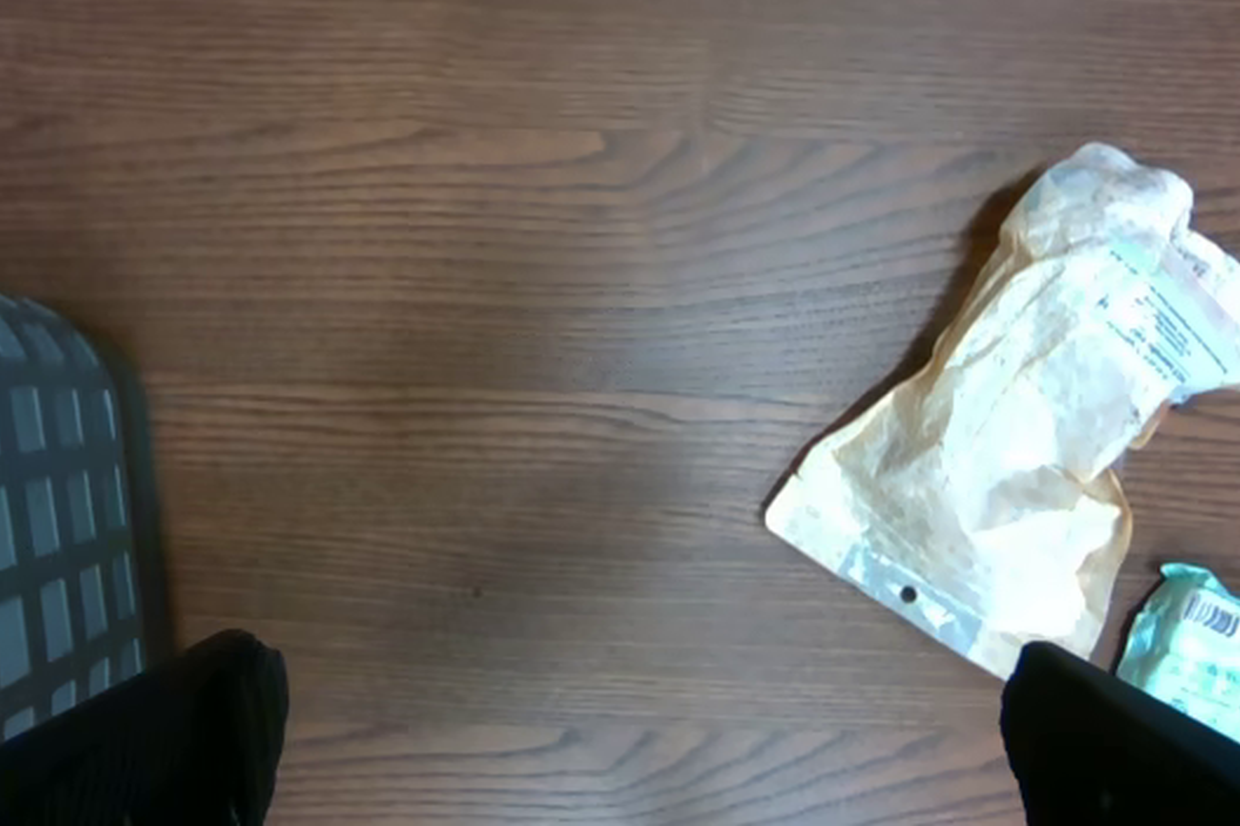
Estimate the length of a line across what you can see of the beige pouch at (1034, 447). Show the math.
True span ≈ 20.9 cm
Opposite edges: (885, 605), (1220, 252)
Span in pixels = √((1220 − 885)² + (605 − 252)²) = 487 px
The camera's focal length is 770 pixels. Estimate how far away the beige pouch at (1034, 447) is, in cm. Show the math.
Depth = focal length × true span ÷ span in pixels = 770 × 20.9 ÷ 487 = 33.0 cm
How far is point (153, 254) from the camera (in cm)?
35.6
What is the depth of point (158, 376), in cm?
35.8
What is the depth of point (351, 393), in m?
0.36
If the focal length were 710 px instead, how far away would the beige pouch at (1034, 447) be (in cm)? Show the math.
Depth = focal length × true span ÷ span in pixels = 710 × 20.9 ÷ 487 = 30.5 cm
